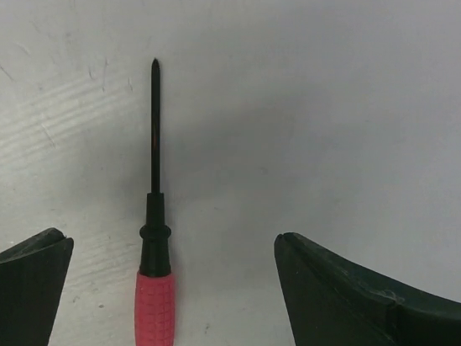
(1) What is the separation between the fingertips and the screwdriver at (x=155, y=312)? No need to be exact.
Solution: 6 cm.
